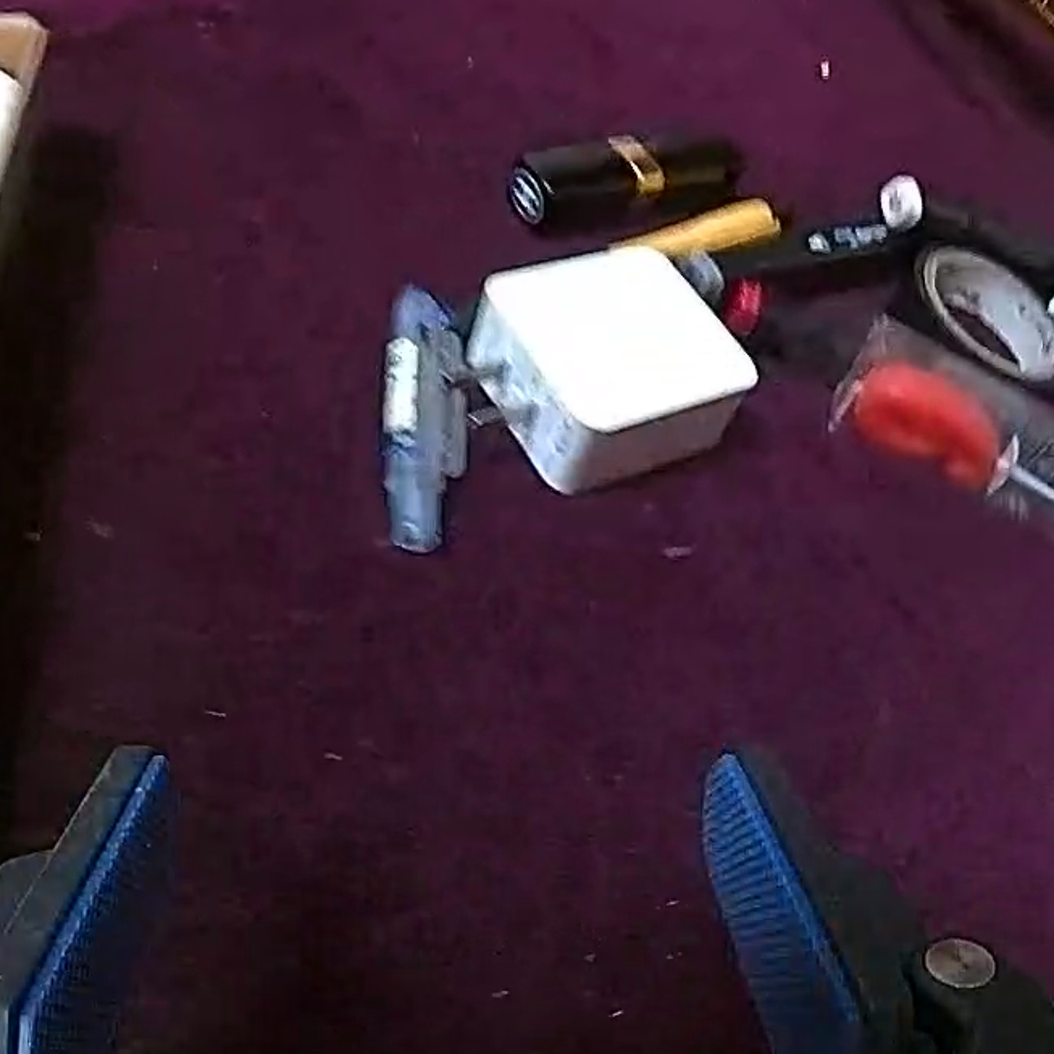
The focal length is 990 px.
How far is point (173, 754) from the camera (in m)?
0.160
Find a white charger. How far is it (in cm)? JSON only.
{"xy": [615, 376], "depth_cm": 19.7}
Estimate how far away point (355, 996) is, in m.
0.143
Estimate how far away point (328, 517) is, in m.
0.193
